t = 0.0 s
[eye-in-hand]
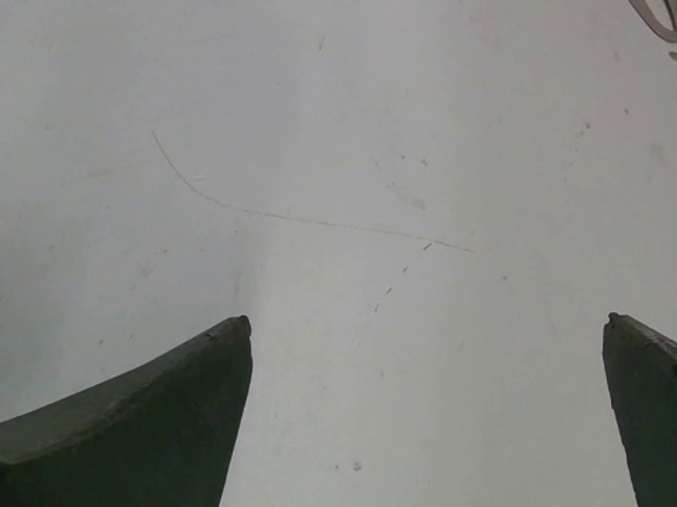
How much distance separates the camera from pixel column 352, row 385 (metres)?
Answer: 0.268 metres.
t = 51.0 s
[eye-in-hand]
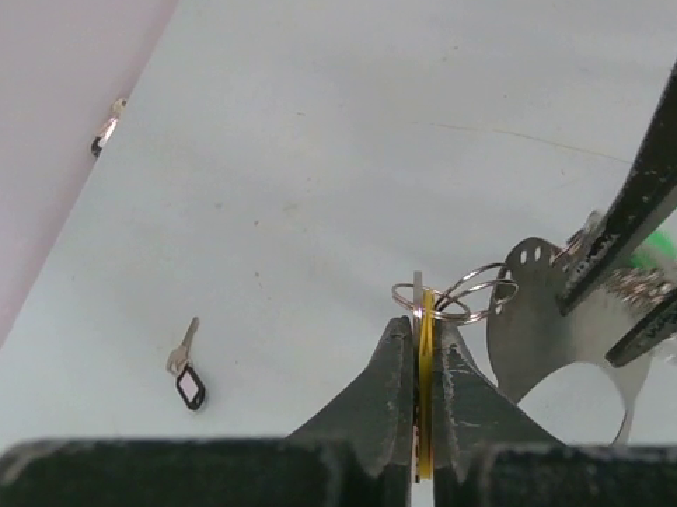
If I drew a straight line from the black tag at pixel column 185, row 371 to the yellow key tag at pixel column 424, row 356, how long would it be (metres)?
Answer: 0.463 metres.
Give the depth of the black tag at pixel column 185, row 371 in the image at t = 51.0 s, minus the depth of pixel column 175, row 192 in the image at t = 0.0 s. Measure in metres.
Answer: 0.269 metres.
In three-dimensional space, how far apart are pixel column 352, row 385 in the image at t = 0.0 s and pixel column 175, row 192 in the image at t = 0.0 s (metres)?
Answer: 0.114 metres.
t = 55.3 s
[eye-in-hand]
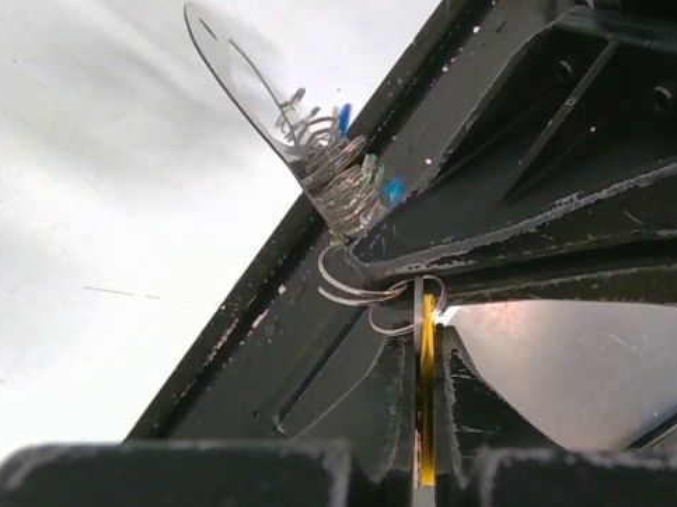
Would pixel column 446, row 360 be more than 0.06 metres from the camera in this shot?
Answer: Yes.
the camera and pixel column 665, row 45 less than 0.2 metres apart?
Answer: Yes.
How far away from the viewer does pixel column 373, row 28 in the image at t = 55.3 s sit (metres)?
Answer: 0.369 metres.
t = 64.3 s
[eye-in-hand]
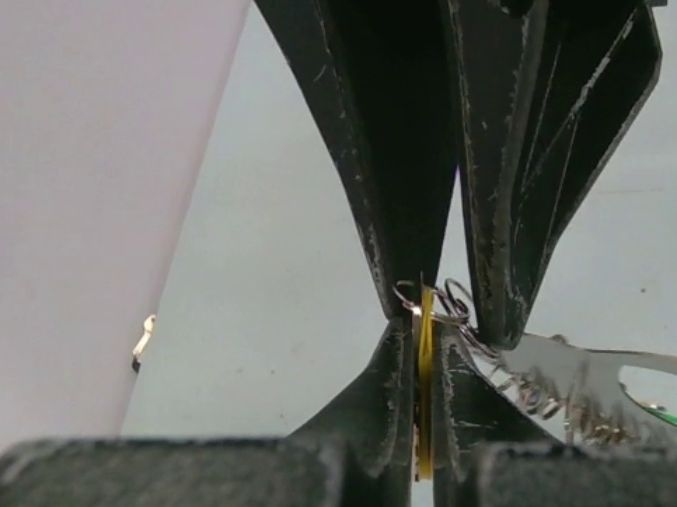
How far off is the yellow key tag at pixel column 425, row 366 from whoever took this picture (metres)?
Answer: 0.110 metres.
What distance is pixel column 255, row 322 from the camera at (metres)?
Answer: 0.643 metres.
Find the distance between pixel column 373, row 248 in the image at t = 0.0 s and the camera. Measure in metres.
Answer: 0.298 metres.
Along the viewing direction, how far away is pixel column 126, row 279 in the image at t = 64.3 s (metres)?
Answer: 0.780 metres.
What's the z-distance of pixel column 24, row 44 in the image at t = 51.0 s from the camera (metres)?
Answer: 0.614 metres.
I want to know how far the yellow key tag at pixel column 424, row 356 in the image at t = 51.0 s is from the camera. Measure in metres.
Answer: 0.113 metres.
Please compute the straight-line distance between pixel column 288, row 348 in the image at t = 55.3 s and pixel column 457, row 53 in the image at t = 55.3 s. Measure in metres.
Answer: 0.228 metres.
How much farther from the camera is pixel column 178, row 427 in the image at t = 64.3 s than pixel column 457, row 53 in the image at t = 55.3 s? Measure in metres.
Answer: 0.286 metres.
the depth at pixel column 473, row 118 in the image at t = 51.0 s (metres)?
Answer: 0.455 metres.
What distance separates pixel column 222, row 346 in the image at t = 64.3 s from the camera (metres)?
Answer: 0.670 metres.
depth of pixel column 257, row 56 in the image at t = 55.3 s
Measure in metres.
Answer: 0.355 metres.
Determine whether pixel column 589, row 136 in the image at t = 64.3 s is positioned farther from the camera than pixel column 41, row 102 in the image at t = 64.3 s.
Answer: No.
